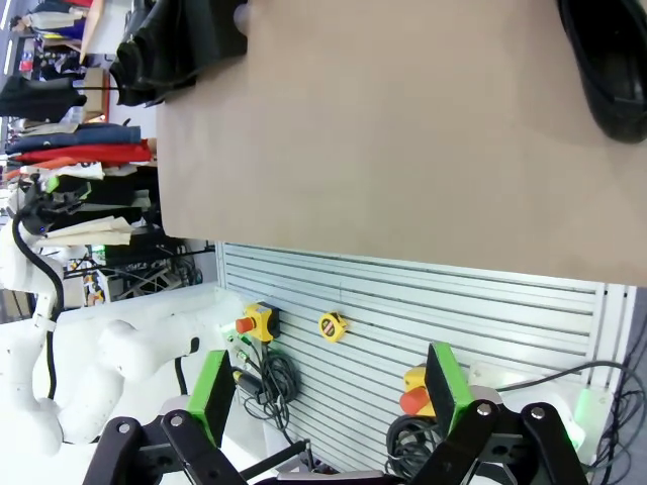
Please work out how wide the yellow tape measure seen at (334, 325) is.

5.8cm

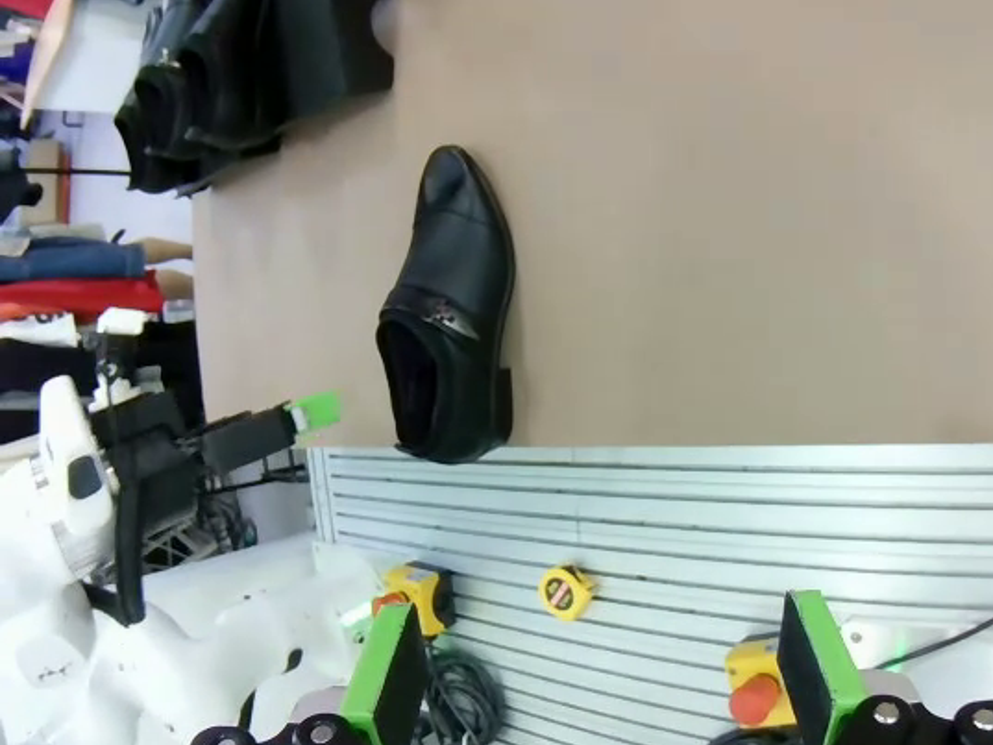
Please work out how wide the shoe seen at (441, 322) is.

10.1cm

